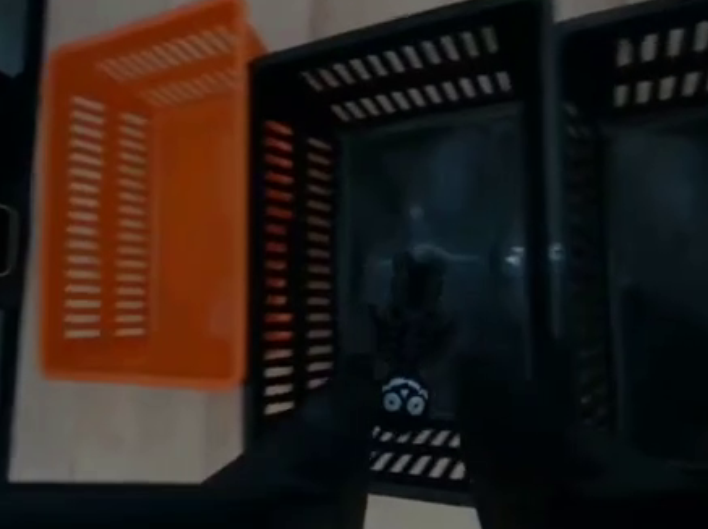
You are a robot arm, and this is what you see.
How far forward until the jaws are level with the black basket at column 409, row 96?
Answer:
approximately 4.9 inches
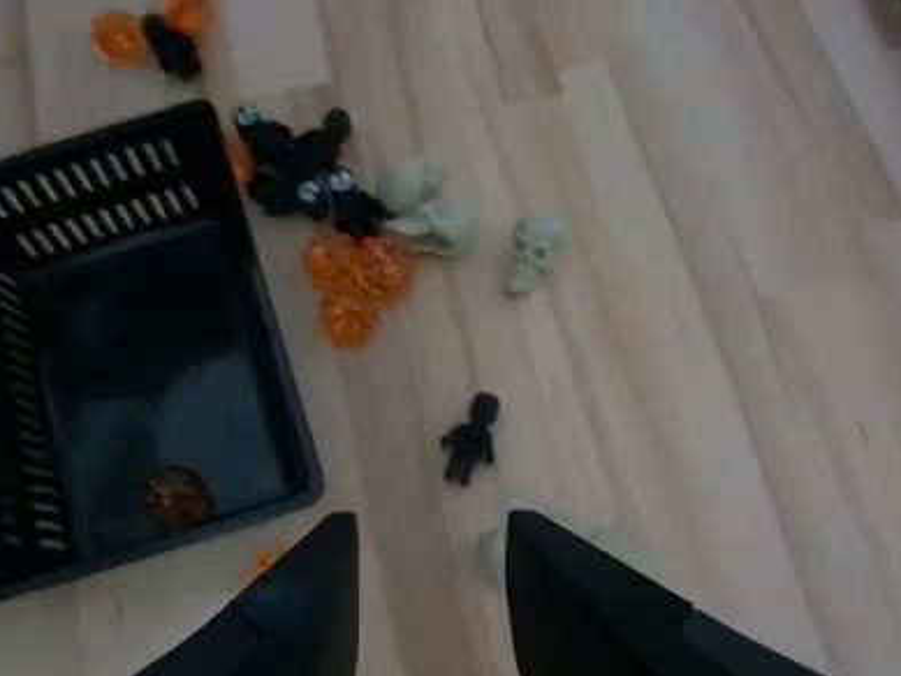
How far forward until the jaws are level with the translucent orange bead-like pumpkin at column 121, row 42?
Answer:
approximately 11.2 inches
